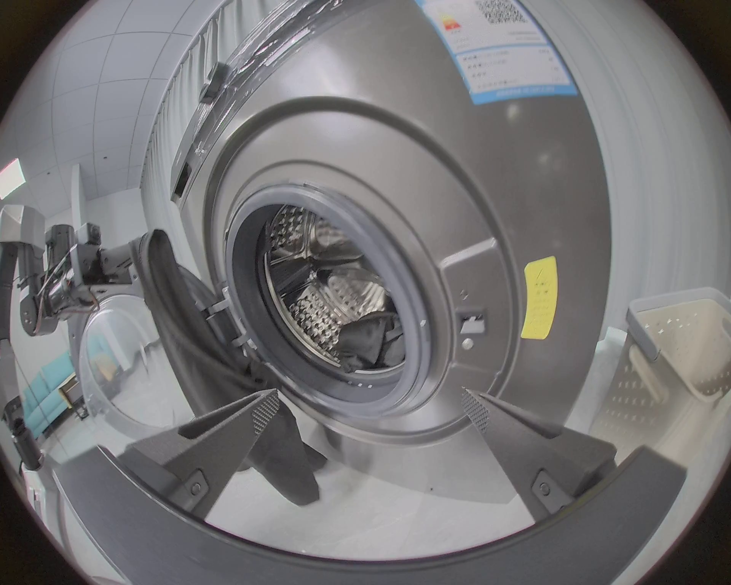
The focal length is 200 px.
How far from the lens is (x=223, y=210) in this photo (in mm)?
238

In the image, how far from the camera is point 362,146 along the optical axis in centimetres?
12.3

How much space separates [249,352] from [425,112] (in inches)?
17.95

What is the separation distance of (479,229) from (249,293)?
351mm

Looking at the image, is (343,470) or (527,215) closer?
(527,215)

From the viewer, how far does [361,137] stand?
0.120 meters

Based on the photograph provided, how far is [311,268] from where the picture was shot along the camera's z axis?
1.947 ft

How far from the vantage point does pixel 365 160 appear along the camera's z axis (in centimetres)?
12.8

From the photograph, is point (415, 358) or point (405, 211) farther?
point (415, 358)

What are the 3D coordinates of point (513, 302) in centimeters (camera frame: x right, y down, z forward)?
(9.8, 0.7, 11.4)

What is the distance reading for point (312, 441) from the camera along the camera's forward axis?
0.453 meters

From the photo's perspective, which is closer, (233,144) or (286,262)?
(233,144)

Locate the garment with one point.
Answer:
(198, 342)

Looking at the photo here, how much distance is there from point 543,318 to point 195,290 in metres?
0.462

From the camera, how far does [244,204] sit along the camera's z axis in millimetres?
201

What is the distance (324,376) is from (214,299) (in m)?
0.255

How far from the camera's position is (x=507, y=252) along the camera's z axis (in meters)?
0.106

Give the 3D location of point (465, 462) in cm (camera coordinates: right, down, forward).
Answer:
(13.8, 23.9, 20.5)
